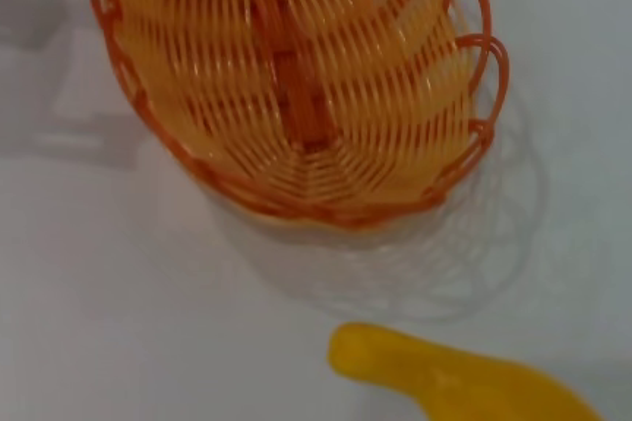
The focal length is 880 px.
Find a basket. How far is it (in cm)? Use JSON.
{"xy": [294, 50], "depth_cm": 30.7}
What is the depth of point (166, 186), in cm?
28.2
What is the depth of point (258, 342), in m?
0.258
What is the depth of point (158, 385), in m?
0.249
